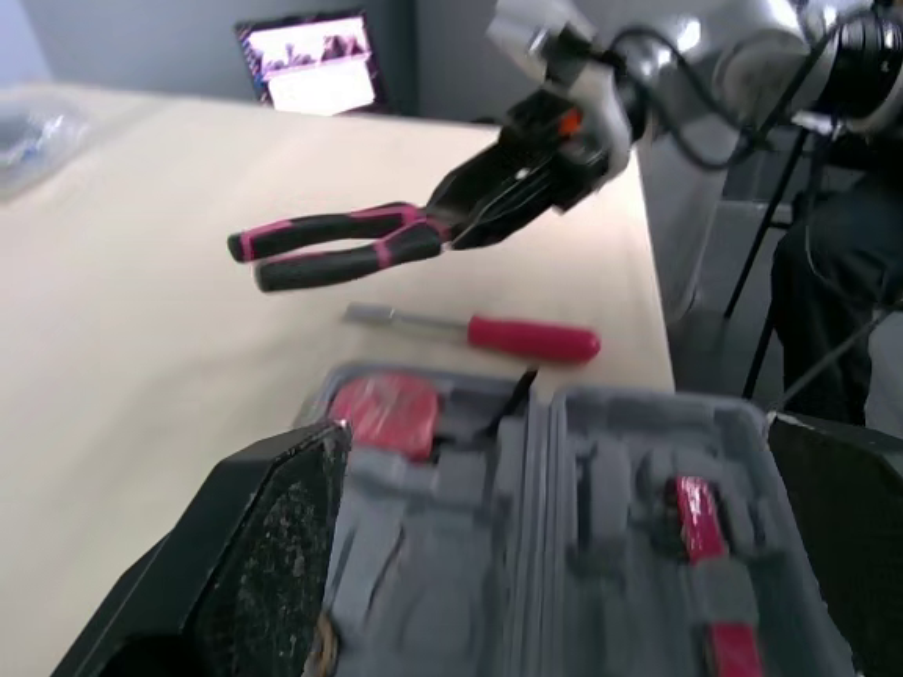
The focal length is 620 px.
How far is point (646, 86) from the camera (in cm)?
32.1
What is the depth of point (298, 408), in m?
0.339
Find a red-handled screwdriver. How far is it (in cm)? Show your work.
Position in the image: (538, 340)
Endpoints: (345, 316), (598, 348)
Apparent size = √((598 - 345)² + (348 - 316)²) = 255 px
Physical size ≈ 16.8 cm
Depth = focal length × physical size / apparent size = 620 × 16.8 / 255 = 40.8 cm
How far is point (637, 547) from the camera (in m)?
0.276
